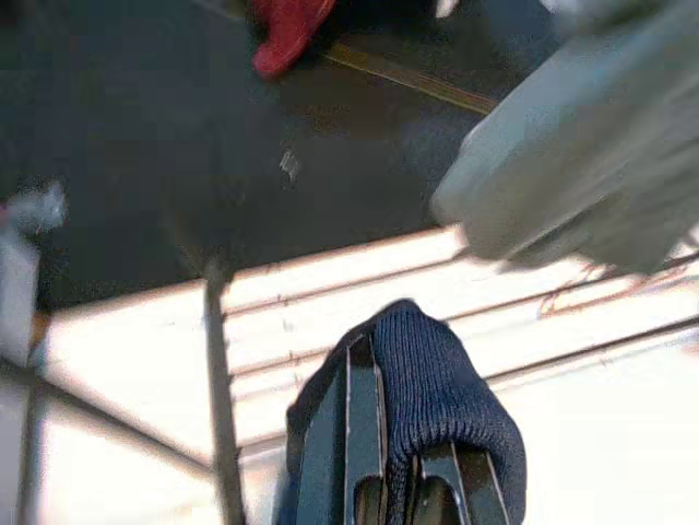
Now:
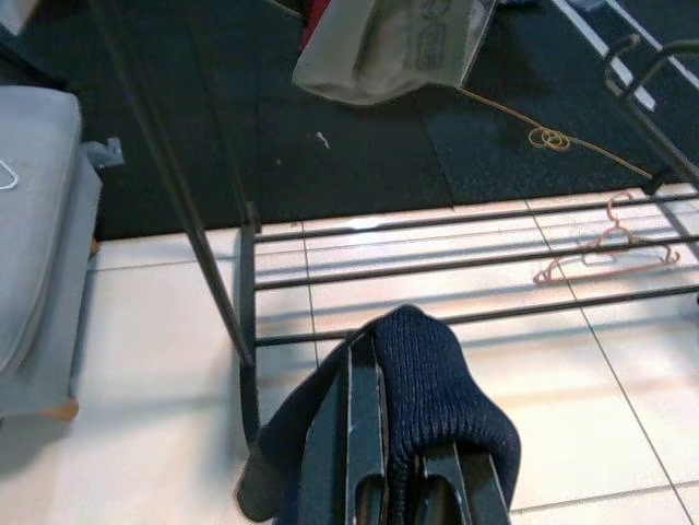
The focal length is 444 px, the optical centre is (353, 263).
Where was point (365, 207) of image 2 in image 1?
[346, 239]
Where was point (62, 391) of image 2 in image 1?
out of view
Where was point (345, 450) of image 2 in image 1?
on the gripper
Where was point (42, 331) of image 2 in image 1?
out of view
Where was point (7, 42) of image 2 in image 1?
out of view
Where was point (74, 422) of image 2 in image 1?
out of view
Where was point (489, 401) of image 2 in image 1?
on the gripper
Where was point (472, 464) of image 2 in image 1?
on the gripper
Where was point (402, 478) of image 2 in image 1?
on the gripper
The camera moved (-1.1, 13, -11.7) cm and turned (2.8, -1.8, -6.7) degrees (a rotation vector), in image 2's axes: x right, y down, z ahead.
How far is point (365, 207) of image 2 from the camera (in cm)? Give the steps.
Match in image 1: (346, 239)
Lens distortion: small
Without the rotation = (346, 239) rotated by (-2.8, 1.8, 6.7) degrees = (361, 261)
Shift in y = 261 - 207 = 54 px
Pixels from centre = 261 - 263 = -2 px
Depth = (focal length * move down - pixels from centre * move ahead) / shift = (444 * 13 - (-2) * (-11.7)) / 54 = (5772 - 23.4) / 54 = 5748.6 / 54 = 106.5 cm
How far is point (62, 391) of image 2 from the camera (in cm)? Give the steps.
Match in image 1: out of view, so can't triangulate
Depth ~ 64.2 cm
